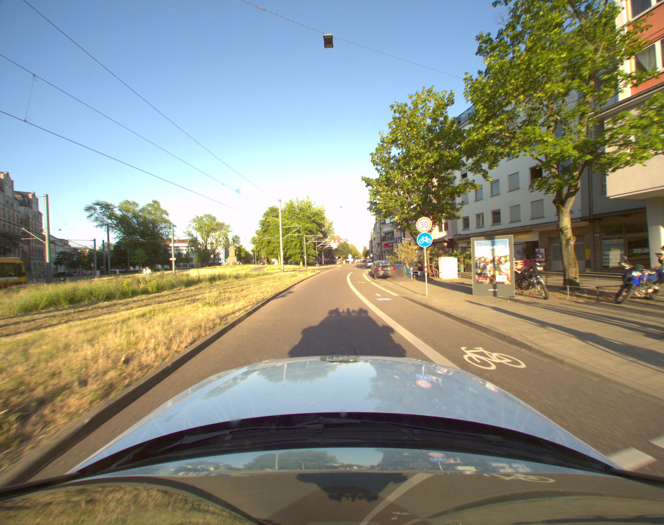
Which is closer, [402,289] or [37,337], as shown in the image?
[37,337]

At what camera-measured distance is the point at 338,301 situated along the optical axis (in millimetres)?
9462

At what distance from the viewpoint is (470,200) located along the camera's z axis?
92.1 feet

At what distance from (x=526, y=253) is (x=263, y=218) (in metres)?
58.0

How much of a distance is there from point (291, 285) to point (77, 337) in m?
11.0

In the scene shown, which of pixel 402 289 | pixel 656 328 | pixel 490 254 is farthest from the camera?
pixel 402 289

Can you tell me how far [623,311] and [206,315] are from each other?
10.8 meters

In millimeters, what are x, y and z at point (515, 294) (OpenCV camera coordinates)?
(6760, 1241, 9402)

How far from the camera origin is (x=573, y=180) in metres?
8.84

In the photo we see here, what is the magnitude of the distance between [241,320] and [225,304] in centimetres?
194

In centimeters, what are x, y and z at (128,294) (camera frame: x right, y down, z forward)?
(-1067, 168, 1271)

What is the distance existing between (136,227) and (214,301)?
78.8 metres

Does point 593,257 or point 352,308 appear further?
point 593,257

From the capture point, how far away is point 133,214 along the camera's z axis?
213 feet

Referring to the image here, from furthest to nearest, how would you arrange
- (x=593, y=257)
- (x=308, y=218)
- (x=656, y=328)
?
(x=308, y=218) → (x=593, y=257) → (x=656, y=328)

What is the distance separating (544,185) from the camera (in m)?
9.53

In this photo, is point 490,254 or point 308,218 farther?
point 308,218

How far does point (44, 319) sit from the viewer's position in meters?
7.34

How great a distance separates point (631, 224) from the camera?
18014mm

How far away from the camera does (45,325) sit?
262 inches

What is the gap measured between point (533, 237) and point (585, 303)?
17.2m

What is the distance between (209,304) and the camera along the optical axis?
8215 mm

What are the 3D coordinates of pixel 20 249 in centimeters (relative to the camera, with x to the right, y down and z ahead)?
(-8104, -296, 6371)
